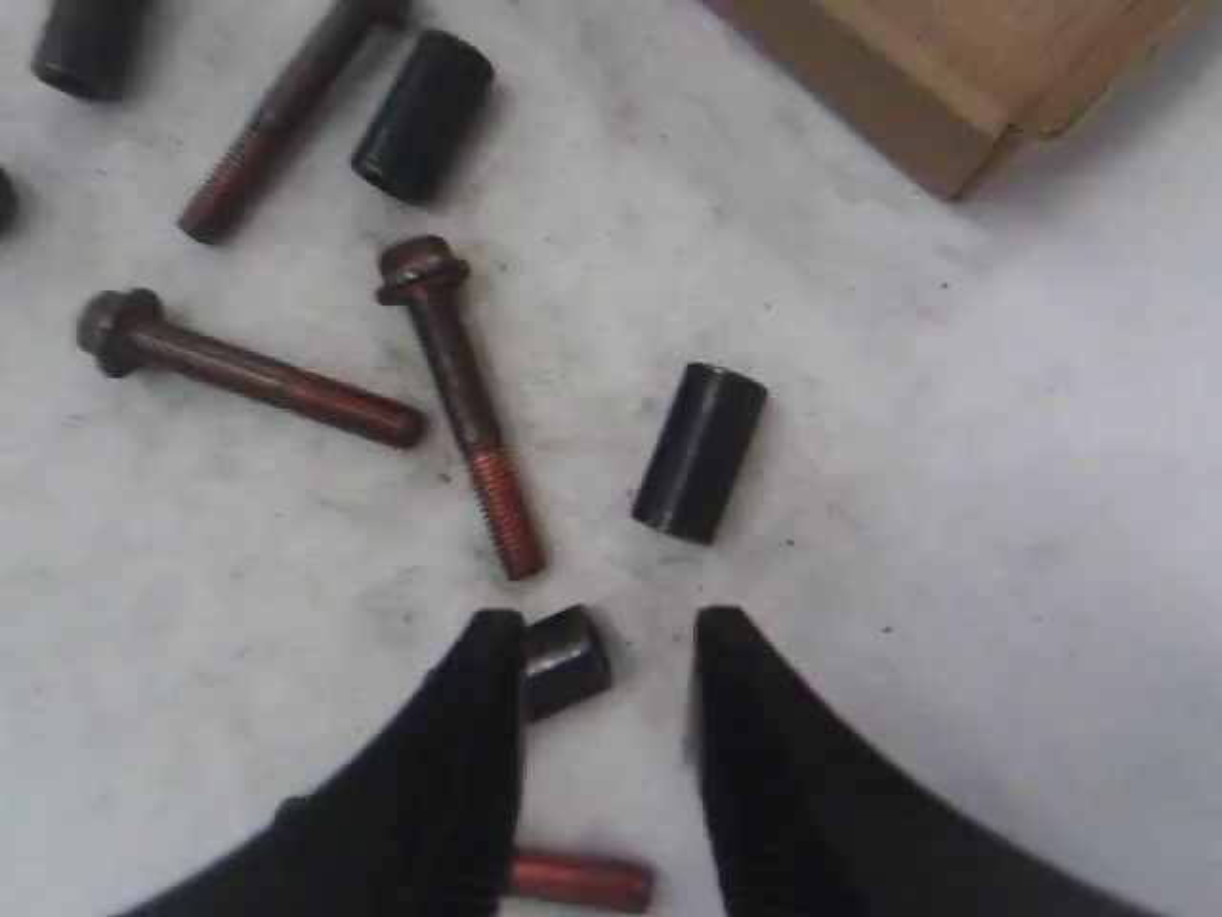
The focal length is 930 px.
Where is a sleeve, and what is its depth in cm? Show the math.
Position in the image: (566, 661)
Edges: (540, 621), (576, 704)
Apparent size = √((576 − 540)² + (704 − 621)²) = 90 px
True size ≈ 1.8 cm
Depth = focal length × true size ÷ apparent size = 930 × 1.8 ÷ 90 = 18.6 cm
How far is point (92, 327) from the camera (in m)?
0.195
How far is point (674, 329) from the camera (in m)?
0.200
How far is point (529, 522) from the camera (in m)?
0.191
